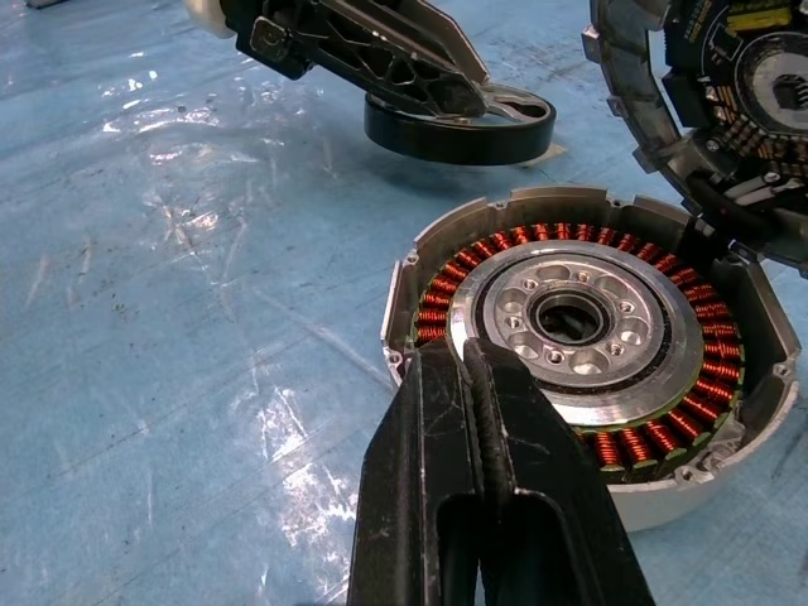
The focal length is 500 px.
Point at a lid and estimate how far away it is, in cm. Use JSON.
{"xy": [725, 131], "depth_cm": 10.9}
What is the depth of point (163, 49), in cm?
38.7
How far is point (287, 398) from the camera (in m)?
0.152
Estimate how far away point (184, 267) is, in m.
0.199
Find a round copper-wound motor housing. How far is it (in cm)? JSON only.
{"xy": [633, 277], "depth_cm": 12.9}
